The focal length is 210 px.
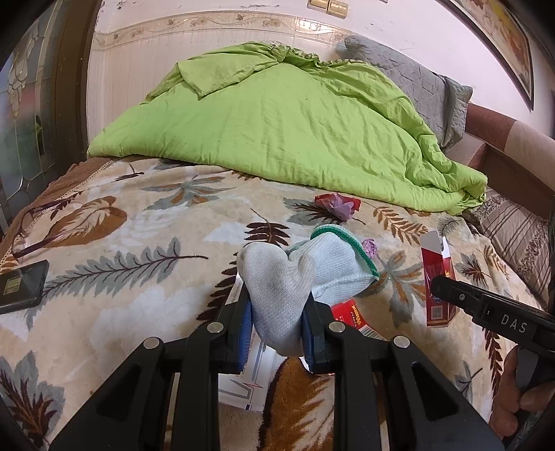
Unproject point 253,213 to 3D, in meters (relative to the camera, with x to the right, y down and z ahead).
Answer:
(-0.035, -0.027, 0.323)

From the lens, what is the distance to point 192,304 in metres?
0.18

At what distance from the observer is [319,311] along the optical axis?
90 mm

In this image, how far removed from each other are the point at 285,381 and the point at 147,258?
0.19 m

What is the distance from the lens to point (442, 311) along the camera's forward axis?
0.452 feet

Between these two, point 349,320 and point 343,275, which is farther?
point 349,320

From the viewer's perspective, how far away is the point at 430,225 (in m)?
0.44

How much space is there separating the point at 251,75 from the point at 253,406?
0.65 m

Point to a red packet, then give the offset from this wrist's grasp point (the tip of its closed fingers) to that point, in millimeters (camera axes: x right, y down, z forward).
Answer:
(350, 312), offset (77, 49, 69)

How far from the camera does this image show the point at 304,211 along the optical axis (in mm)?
372

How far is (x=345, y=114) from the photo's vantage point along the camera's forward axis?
0.53 metres

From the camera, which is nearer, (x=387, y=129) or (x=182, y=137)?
(x=182, y=137)

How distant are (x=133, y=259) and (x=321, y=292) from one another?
0.688ft

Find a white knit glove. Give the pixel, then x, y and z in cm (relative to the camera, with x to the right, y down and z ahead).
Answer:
(295,274), at (0.9, 2.1, 10.2)

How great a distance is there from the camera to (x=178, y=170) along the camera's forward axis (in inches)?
14.97

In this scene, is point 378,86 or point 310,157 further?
point 378,86

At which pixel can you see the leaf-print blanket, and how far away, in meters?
(139, 215), 0.270 meters

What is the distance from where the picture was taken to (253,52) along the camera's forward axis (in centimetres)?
46.9

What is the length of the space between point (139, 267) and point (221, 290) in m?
0.10

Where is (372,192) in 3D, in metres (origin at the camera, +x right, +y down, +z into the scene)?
(0.225, -0.092, 0.463)

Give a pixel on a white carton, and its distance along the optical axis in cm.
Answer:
(253, 375), 12.5 cm
